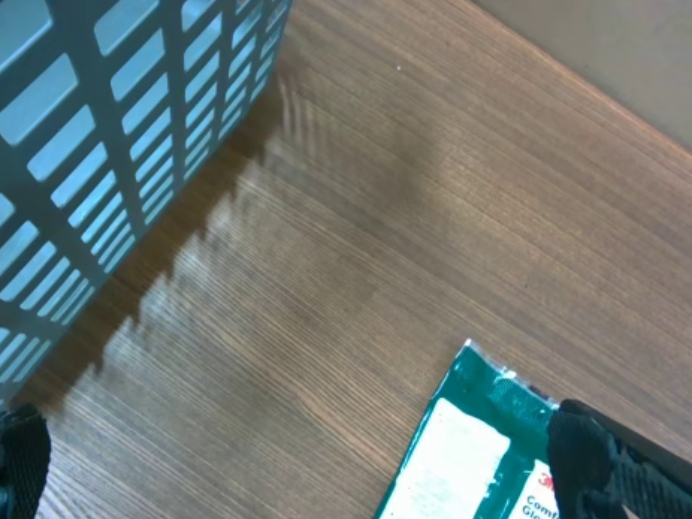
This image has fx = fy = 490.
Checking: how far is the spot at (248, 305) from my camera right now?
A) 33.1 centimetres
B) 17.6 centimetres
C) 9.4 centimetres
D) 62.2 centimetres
A

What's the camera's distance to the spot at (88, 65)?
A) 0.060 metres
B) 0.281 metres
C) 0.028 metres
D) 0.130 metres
D

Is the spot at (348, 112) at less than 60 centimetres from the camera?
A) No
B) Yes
B

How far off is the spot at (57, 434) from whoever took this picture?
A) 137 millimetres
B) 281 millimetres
B

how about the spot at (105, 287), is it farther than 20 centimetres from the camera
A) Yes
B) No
A

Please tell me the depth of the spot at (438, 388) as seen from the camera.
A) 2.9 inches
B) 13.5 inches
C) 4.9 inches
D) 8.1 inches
B

